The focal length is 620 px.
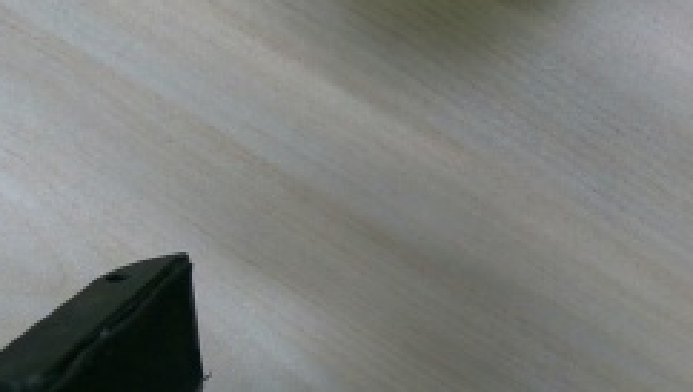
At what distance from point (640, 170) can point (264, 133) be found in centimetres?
8.6

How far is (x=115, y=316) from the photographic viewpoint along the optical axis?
7.7 cm

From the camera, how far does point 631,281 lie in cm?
13.8

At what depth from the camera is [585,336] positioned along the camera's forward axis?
0.455 feet

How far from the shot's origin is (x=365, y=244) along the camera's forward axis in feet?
0.467

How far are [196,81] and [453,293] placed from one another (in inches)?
2.93

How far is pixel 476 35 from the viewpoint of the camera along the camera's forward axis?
0.140m

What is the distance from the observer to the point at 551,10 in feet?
0.454

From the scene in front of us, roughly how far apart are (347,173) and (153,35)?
5.2 cm

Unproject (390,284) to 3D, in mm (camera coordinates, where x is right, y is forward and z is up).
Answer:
(11, 142, -20)

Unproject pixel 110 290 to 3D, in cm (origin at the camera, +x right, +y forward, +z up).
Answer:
(-3.0, 8.4, -1.2)

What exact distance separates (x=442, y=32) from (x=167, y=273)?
0.273 feet

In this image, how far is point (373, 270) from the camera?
0.467ft

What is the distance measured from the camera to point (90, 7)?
0.479ft

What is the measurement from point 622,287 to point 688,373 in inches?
1.06

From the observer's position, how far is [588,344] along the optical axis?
13.9cm

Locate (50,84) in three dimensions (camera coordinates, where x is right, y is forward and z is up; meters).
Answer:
(-0.064, 0.147, 0.024)

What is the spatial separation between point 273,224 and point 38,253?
0.172ft
